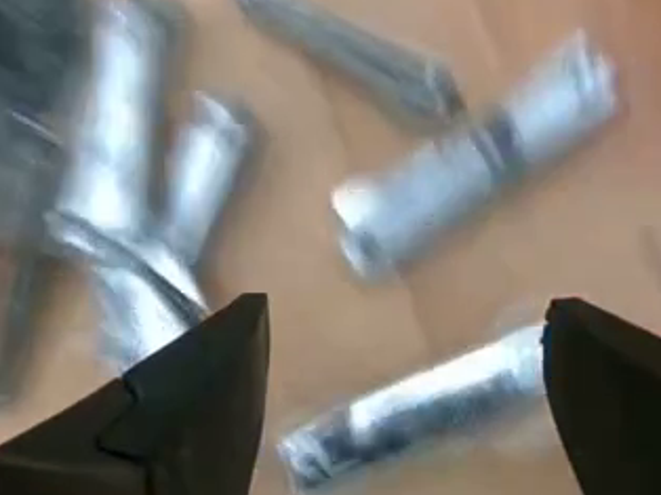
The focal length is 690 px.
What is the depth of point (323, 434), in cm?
17.2
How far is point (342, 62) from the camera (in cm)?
18.9
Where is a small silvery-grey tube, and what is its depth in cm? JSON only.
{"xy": [409, 407], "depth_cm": 16.5}
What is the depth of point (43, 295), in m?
0.197
